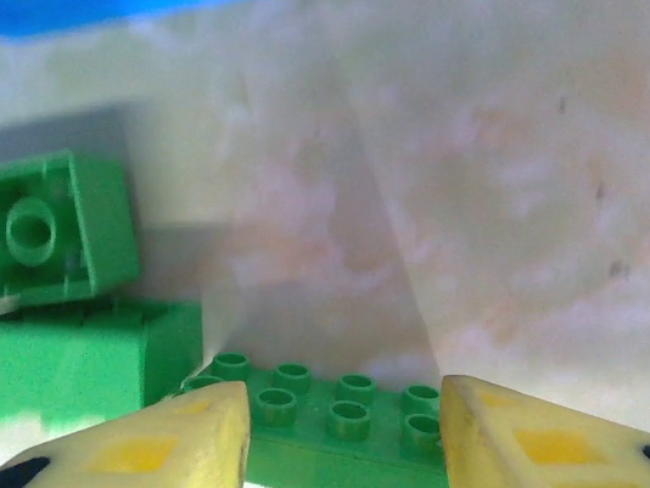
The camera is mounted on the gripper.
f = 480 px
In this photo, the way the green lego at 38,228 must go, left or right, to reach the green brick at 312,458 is right.
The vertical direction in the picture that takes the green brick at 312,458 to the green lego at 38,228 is up.
